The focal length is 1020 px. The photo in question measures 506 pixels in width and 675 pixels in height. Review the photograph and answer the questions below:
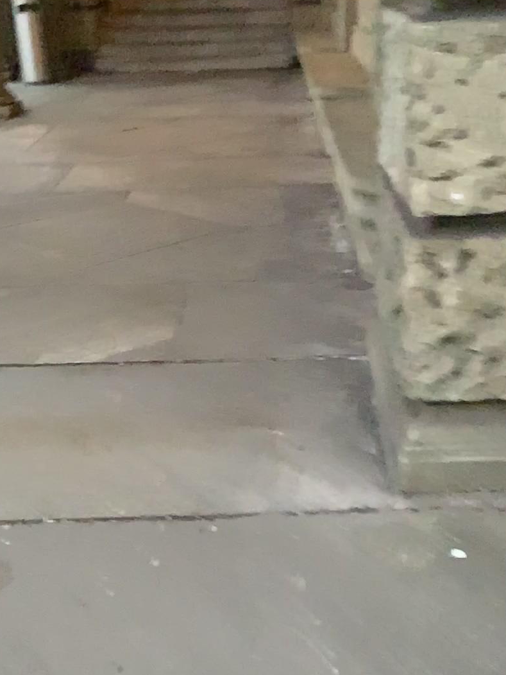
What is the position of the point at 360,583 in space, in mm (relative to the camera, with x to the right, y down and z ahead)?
(258, 589, 2434)

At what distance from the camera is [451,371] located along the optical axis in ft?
8.85

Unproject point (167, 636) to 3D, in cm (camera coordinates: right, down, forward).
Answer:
(-19, 67, 227)

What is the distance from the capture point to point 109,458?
3.04 meters

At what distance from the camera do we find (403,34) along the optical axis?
244cm

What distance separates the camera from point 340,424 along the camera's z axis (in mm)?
3228

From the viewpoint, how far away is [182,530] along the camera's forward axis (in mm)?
2677

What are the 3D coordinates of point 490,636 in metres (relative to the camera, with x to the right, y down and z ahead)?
(0.52, 0.66, 2.23)

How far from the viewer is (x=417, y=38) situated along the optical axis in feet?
7.84

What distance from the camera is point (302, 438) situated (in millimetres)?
3138

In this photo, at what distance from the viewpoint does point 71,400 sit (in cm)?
343

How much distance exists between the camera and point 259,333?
13.0 feet
